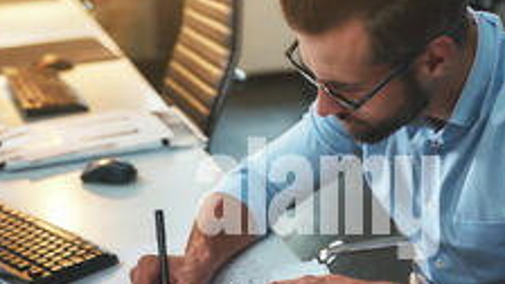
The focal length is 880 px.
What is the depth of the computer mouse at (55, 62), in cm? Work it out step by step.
Edge pixels: (40, 57), (72, 66)
Physical span ~ 9.7 cm
Span in the image = sqrt((72 - 40)**2 + (66 - 57)**2) = 33 px
Distance = focal length * physical span / span in the image = 880 * 9.7 / 33 = 258.7 cm
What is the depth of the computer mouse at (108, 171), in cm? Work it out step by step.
Edge pixels: (81, 171), (137, 171)
Physical span ~ 10.9 cm
Span in the image = 137 - 81 = 56 px
Distance = focal length * physical span / span in the image = 880 * 10.9 / 56 = 171.3 cm
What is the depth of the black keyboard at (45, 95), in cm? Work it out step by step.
Edge pixels: (4, 71), (87, 108)
Physical span ~ 23.2 cm
Span in the image = sqrt((87 - 4)**2 + (108 - 71)**2) = 91 px
Distance = focal length * physical span / span in the image = 880 * 23.2 / 91 = 224.4 cm
